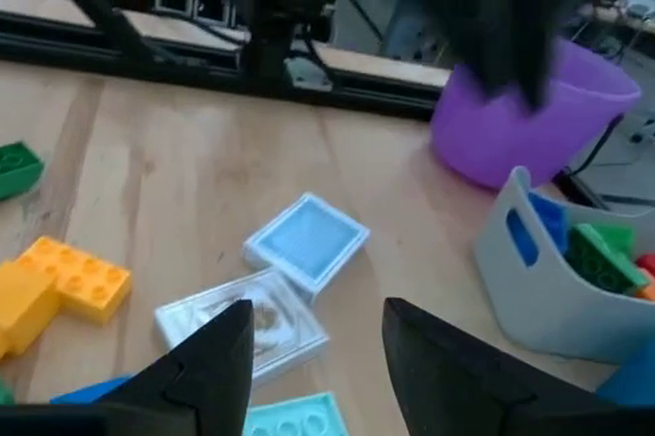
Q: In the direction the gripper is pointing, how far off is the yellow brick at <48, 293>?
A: 12.0 centimeters
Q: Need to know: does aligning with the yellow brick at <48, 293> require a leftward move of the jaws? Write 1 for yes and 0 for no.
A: 1
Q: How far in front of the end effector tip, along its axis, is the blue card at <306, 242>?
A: 21.1 centimeters
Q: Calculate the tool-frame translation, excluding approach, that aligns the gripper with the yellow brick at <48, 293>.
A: 13.9 centimeters to the left and 5.7 centimeters down
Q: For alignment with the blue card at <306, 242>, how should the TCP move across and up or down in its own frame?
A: 1.2 centimeters to the right and 6.1 centimeters down
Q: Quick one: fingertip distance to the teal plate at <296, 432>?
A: 15.3 centimeters
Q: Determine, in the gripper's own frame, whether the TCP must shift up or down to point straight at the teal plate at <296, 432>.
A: down
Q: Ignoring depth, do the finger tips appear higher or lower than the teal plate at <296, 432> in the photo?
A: higher
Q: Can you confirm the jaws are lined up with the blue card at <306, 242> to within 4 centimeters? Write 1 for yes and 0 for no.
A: 0
